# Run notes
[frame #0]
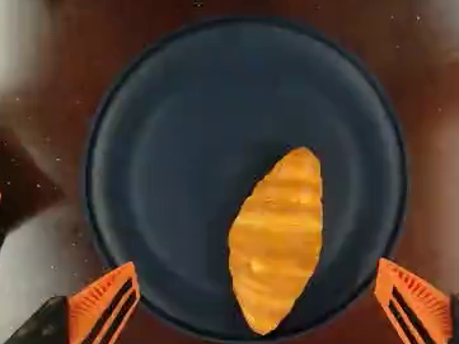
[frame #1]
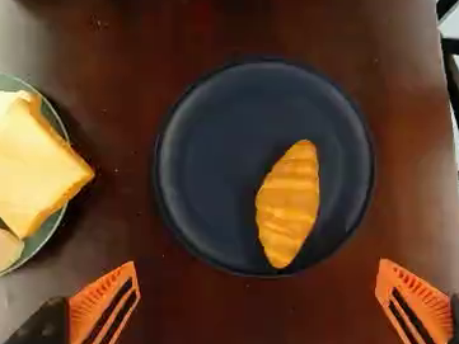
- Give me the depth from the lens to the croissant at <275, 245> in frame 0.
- 21.1 cm
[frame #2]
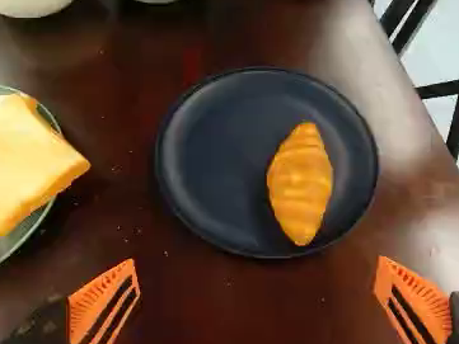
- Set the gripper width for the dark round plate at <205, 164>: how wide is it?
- 25.6 cm
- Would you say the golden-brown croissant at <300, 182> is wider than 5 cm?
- Yes
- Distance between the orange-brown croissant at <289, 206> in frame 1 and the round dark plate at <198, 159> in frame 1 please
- 12.7 cm
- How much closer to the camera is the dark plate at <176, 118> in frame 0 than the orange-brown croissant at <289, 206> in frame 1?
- 7.2 cm
